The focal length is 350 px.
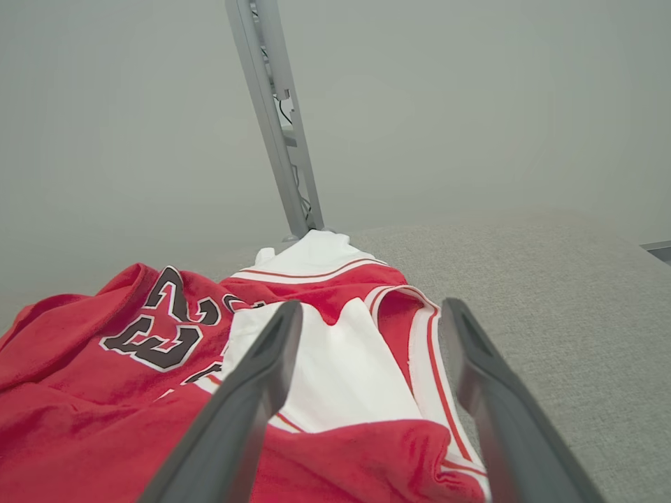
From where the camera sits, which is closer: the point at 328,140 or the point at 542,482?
the point at 542,482

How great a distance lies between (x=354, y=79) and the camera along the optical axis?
1.970 ft

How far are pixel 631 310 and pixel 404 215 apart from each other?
0.51 m

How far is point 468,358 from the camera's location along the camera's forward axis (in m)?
0.08

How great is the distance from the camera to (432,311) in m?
0.25

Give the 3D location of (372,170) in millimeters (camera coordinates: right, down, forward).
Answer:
(72, -155, 675)

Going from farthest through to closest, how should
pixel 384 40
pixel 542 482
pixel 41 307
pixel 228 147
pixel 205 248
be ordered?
1. pixel 205 248
2. pixel 228 147
3. pixel 384 40
4. pixel 41 307
5. pixel 542 482

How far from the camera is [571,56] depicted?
57.1 centimetres

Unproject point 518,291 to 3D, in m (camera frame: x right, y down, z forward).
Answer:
(0.147, 0.032, 0.263)

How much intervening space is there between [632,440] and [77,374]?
32.9 centimetres

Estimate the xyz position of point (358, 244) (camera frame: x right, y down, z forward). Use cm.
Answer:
(2.5, -0.7, 38.4)

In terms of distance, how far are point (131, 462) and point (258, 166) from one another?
21.83 inches

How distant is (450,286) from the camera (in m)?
0.28

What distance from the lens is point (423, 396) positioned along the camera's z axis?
0.618 ft

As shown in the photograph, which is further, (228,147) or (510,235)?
(228,147)

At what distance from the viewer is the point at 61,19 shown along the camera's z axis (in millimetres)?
549

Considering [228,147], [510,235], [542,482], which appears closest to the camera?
[542,482]

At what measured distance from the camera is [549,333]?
219mm

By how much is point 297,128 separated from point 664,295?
0.57 meters

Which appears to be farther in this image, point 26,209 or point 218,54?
point 26,209

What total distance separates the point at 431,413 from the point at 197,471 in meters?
0.15

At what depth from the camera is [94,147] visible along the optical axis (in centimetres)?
63.8

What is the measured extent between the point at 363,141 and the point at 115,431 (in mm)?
576
